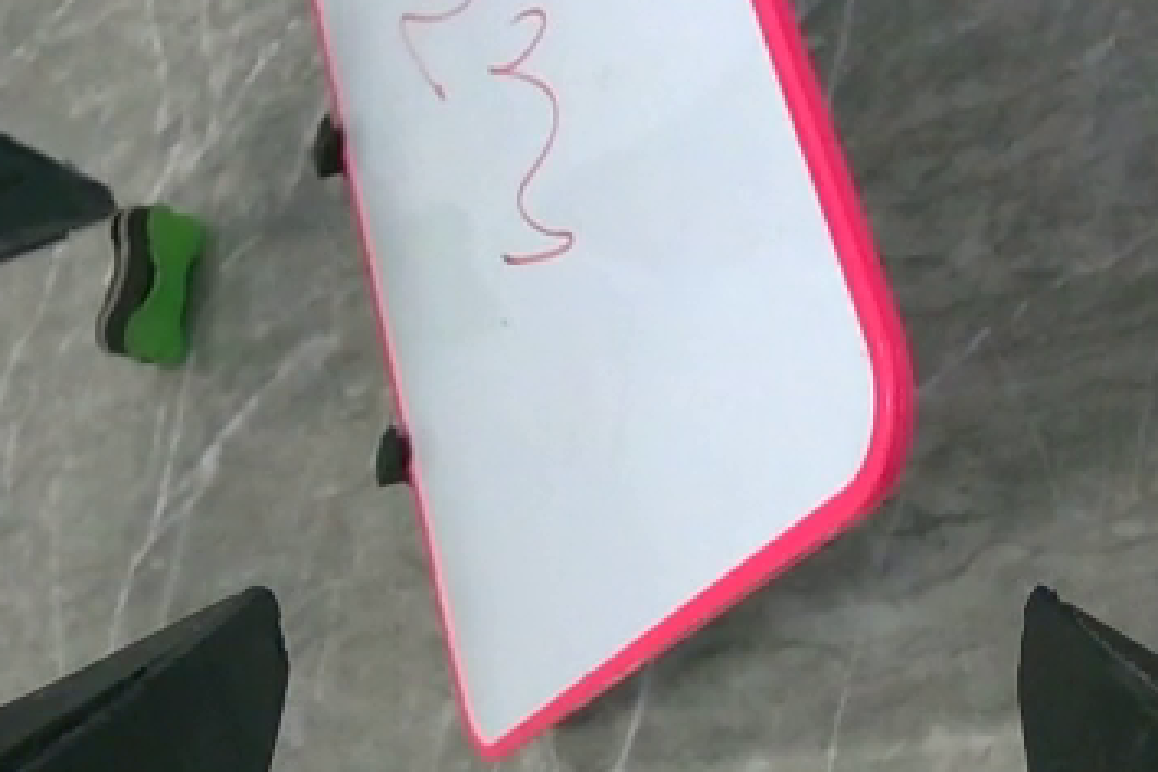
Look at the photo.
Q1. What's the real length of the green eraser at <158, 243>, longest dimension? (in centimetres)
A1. approx. 7.2 cm

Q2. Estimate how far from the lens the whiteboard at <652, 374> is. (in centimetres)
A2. approx. 31.4 cm

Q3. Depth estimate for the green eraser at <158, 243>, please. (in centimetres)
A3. approx. 59.3 cm

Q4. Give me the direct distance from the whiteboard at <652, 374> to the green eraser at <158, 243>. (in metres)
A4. approx. 0.376 m

